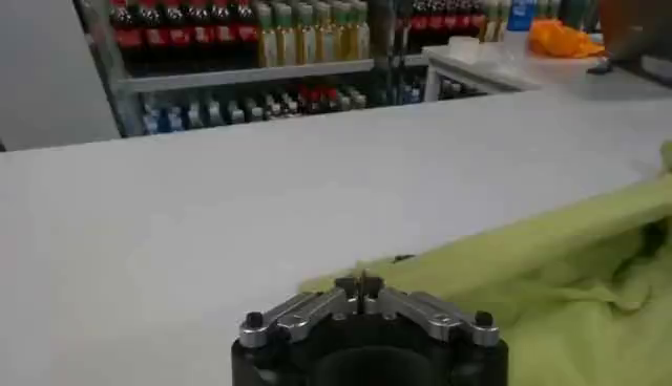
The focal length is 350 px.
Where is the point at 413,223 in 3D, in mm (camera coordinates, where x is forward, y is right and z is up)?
(360, 79, -27)

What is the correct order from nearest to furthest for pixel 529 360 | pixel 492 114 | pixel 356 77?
1. pixel 529 360
2. pixel 492 114
3. pixel 356 77

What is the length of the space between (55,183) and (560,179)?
635 mm

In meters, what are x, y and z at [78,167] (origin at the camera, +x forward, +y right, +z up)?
(0.463, -0.349, 0.041)

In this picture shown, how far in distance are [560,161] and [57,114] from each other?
1.56 m

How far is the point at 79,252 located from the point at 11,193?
177 millimetres

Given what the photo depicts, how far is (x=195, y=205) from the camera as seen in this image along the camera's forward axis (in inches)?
15.24

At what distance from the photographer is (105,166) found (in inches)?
18.36

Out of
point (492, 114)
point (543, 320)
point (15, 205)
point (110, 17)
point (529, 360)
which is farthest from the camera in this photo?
point (110, 17)

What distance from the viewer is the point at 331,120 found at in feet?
2.02

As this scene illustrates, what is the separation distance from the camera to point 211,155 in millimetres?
490

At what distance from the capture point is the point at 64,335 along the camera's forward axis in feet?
0.81

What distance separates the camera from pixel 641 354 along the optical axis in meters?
0.23

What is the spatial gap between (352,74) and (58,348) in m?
1.46

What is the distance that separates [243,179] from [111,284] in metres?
0.19

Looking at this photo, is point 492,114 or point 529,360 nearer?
point 529,360

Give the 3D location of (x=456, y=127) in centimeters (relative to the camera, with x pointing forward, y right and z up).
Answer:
(58.9, 20.3, 11.9)

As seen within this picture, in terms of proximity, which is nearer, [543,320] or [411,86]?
[543,320]

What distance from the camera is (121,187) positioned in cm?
41.9

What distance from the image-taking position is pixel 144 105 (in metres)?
1.36

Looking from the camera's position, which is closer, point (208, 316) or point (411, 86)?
point (208, 316)

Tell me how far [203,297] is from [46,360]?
0.10 metres

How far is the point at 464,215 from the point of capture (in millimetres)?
373
